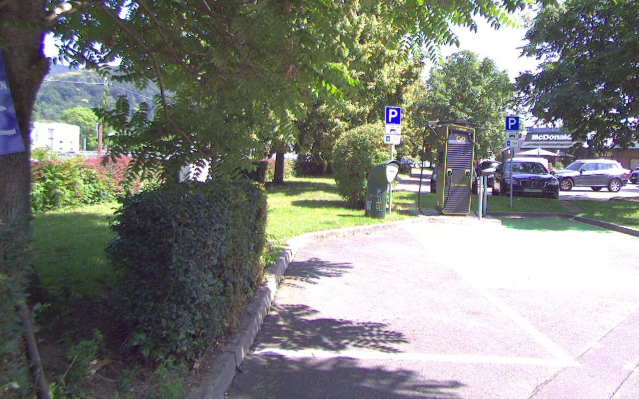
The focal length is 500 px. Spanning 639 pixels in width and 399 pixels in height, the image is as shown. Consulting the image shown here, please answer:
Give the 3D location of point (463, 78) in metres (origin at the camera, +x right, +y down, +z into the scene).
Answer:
(8.87, -7.12, 30.27)

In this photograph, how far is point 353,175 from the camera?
42.5 ft

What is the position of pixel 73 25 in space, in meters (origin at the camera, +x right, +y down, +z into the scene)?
(-2.49, -1.70, 5.11)

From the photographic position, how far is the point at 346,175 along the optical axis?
42.6 feet

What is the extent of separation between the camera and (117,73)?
501cm

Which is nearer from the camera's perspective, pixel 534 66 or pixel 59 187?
pixel 59 187

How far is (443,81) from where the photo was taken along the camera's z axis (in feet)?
98.5

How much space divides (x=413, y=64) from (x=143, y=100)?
39.2 ft

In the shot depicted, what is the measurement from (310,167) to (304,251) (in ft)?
82.0

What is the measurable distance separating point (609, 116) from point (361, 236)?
9985 mm

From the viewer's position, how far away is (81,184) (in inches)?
466

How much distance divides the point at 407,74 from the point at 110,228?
1450 centimetres

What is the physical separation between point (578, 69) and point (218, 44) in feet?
46.2

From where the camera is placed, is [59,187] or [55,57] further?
[59,187]

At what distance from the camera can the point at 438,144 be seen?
1267 centimetres

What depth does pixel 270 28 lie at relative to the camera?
13.8 feet

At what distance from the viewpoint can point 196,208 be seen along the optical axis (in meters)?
3.20

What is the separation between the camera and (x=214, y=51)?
16.9 feet

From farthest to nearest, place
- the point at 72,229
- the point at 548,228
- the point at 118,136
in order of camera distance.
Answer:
the point at 548,228 > the point at 72,229 > the point at 118,136

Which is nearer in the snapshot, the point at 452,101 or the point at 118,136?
the point at 118,136

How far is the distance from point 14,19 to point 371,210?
944 cm

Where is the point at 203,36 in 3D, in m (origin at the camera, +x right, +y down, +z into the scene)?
(-1.23, -1.67, 5.30)

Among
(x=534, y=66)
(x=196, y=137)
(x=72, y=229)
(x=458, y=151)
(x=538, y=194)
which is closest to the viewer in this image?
(x=196, y=137)
